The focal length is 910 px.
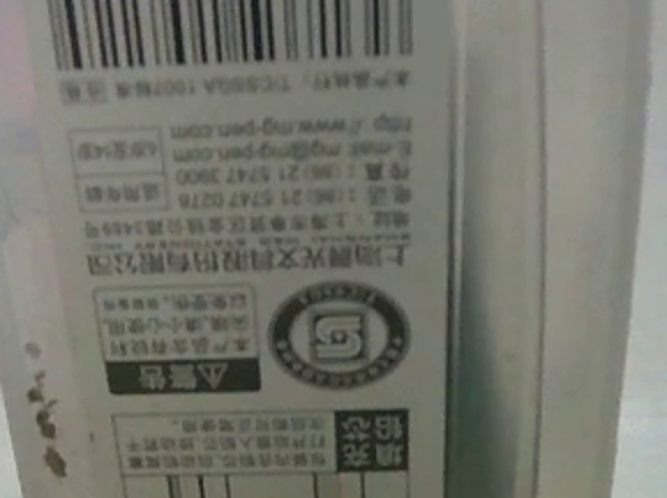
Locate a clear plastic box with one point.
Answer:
(252,240)

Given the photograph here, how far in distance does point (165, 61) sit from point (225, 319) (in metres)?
0.018

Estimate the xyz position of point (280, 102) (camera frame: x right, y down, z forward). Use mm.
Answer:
(-4, -9, 61)

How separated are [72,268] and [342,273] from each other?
19mm

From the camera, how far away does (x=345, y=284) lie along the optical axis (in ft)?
0.210

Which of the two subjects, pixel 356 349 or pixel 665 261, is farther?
pixel 665 261

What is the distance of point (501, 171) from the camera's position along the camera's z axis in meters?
0.063

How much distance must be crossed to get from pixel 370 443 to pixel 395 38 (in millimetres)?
29

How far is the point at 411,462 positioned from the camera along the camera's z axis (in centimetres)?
6.7

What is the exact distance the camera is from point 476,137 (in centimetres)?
6.2

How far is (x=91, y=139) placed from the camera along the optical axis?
0.202ft

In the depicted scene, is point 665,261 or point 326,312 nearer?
point 326,312

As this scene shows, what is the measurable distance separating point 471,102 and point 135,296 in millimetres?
27

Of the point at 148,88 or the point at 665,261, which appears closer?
the point at 148,88

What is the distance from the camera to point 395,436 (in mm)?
66

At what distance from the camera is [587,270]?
0.065 meters

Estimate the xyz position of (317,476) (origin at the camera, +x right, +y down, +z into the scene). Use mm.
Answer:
(-1, 17, 67)

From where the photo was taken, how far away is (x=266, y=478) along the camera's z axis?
67mm
